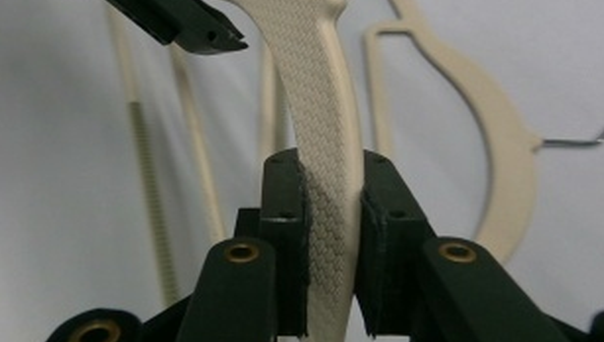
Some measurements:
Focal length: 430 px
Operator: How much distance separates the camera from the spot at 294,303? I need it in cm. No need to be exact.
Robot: around 8 cm
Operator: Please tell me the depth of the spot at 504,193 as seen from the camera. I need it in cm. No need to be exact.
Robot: around 19 cm
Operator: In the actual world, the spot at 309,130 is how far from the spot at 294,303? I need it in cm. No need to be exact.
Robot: around 3 cm
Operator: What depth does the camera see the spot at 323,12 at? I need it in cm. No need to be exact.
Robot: around 8 cm
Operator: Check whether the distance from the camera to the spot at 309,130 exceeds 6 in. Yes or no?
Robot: no
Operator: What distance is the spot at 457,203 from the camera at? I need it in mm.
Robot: around 188 mm
